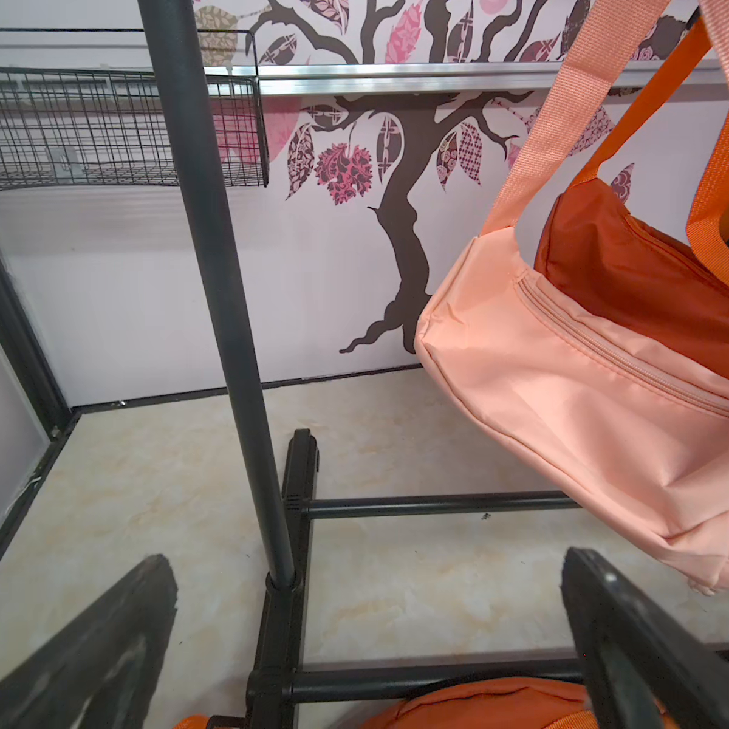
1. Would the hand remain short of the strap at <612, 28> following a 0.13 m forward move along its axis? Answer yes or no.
yes
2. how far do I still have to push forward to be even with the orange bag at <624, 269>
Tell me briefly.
Around 0.256 m to go.
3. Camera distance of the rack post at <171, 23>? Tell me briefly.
Approximately 0.170 m.
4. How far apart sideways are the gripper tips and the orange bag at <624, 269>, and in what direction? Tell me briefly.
From here, 0.209 m to the right.
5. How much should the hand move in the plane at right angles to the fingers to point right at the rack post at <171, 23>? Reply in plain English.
0.080 m to the left and 0.125 m up, then it's aligned.
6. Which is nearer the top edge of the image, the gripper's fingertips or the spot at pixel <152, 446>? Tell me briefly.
The spot at pixel <152, 446> is nearer the top of the image than the gripper's fingertips.
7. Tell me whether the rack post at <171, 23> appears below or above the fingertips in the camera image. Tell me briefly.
The rack post at <171, 23> appears above the fingertips in the camera image.
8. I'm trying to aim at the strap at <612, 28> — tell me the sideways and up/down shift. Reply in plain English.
0.140 m to the right and 0.135 m up in the gripper's frame.
